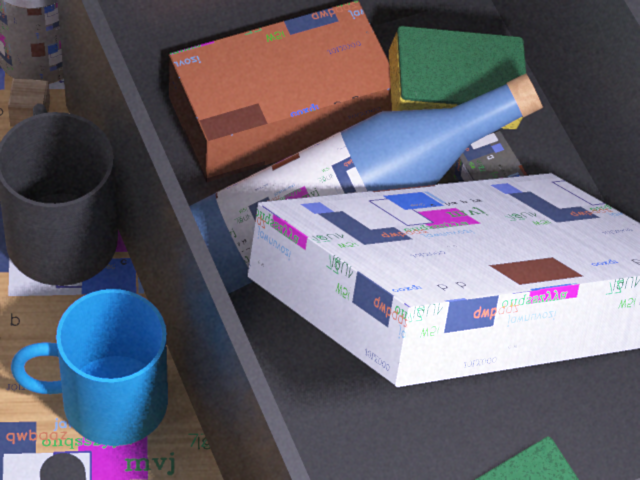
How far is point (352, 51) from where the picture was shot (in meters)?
1.91

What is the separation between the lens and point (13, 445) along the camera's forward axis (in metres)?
1.76

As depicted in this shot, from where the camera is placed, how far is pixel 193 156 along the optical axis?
6.296 feet

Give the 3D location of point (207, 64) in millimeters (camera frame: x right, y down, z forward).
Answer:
(-93, -145, 1890)

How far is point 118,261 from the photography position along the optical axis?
1.86 metres

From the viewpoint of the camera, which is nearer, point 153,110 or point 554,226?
point 554,226

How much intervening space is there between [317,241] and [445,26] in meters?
0.46

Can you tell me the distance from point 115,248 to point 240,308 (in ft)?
0.38

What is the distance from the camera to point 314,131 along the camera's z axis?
1.90m

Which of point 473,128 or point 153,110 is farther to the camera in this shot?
point 153,110

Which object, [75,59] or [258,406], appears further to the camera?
[75,59]

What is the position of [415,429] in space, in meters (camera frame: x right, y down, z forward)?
(0.074, 0.147, 1.781)

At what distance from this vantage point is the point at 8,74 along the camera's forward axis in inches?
77.04

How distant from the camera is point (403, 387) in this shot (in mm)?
1801

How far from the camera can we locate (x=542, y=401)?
179.9 centimetres

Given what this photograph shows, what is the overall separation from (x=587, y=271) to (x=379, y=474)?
248mm

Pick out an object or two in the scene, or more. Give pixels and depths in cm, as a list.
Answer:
- cube (27, 98): 191.2 cm
- mug (56, 175): 186.9 cm

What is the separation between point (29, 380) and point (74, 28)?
0.913ft
